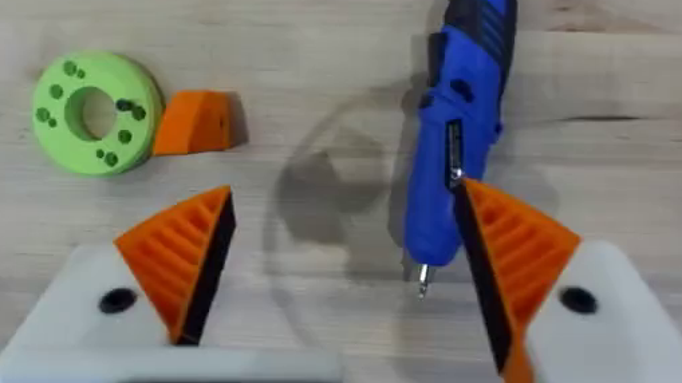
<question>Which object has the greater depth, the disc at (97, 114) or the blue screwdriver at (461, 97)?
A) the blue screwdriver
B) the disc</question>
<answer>B</answer>
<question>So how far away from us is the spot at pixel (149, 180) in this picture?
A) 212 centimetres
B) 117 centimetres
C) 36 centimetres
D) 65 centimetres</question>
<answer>C</answer>
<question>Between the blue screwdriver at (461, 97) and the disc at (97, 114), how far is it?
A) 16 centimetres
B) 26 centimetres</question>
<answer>B</answer>
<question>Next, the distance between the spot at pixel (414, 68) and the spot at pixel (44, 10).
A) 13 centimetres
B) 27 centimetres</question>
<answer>B</answer>
